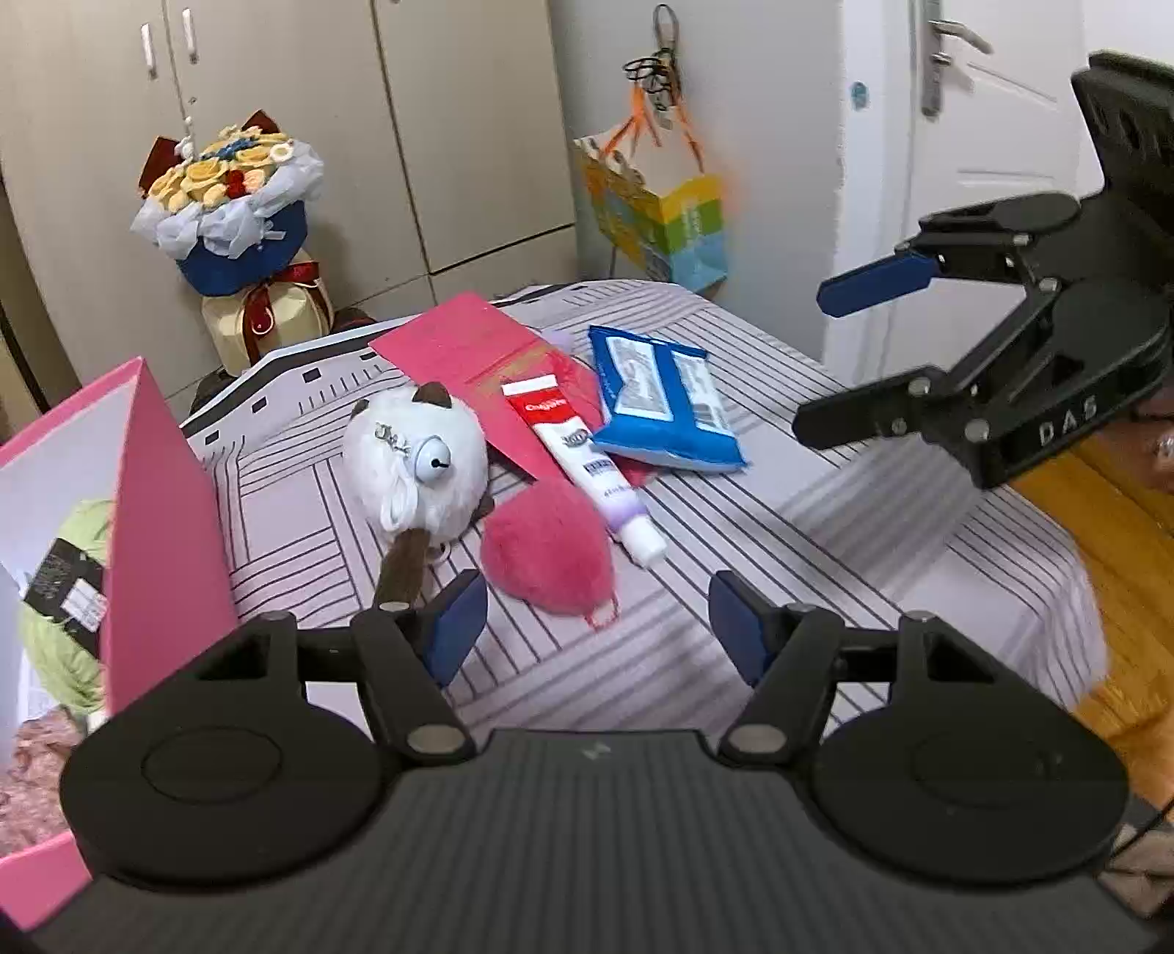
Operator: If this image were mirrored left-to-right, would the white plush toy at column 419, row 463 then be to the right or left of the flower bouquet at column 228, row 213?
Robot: left
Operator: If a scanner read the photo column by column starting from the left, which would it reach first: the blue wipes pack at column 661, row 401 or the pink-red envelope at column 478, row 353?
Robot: the pink-red envelope
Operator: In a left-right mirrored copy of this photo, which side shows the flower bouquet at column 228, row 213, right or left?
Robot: right
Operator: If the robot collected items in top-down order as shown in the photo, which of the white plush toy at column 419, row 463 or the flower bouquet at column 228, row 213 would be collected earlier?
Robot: the flower bouquet
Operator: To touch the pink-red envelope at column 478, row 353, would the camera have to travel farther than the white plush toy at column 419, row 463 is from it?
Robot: yes
